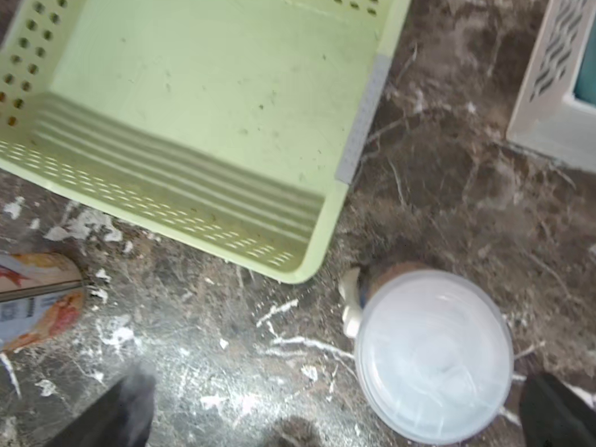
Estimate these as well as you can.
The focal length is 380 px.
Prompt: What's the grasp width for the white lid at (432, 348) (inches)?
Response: 2.6

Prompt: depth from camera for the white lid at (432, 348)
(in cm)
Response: 16.1

